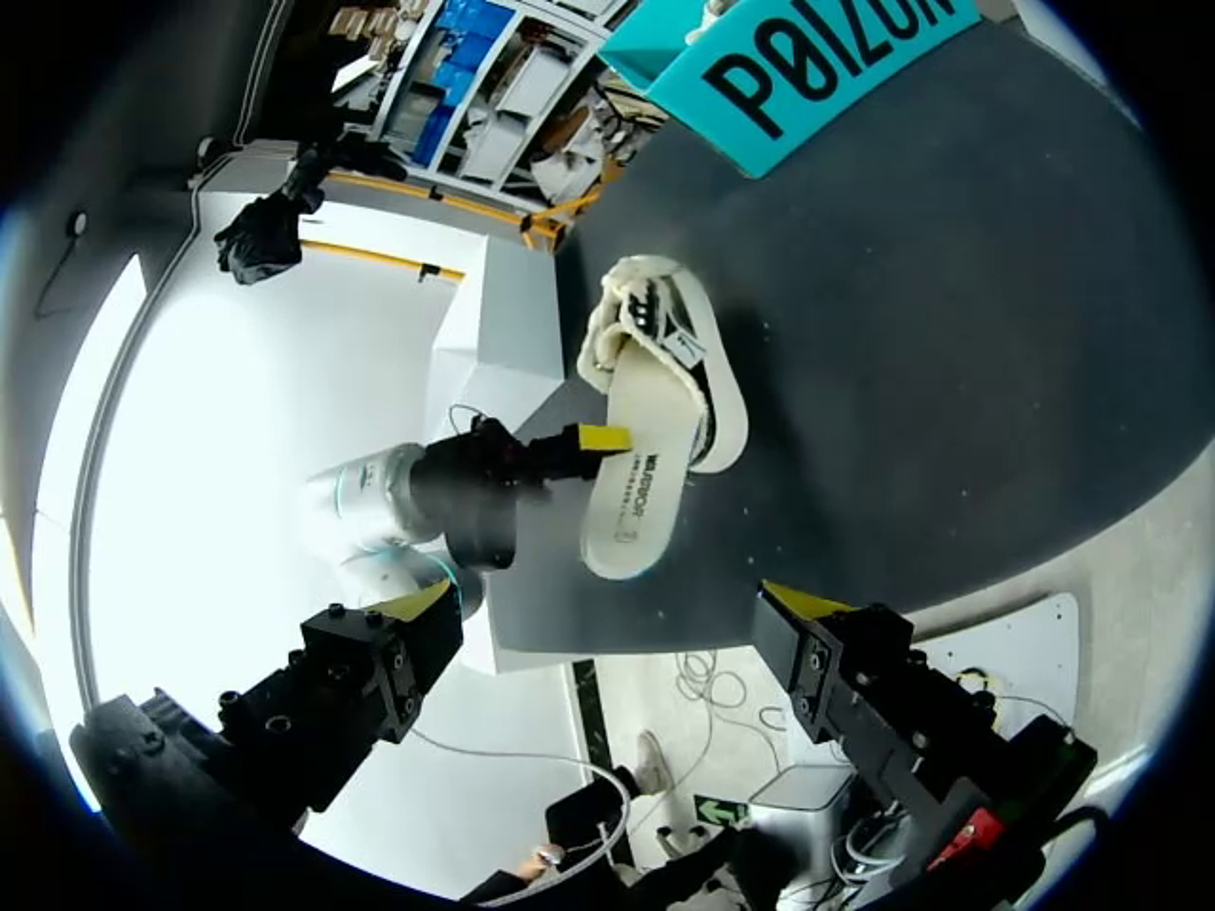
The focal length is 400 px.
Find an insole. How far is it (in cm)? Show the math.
Position in the image: (638, 484)
Edge pixels: (609, 458), (686, 475)
Apparent size = √((686 - 609)² + (475 - 458)²) = 79 px
Real size ≈ 6.1 cm
Distance from the camera = focal length · real size / apparent size = 400 · 6.1 / 79 = 30.9 cm
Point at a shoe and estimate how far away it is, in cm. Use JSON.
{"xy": [652, 773], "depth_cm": 125.9}
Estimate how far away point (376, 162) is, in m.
1.384
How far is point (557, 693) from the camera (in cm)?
160.5
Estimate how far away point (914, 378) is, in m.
0.210
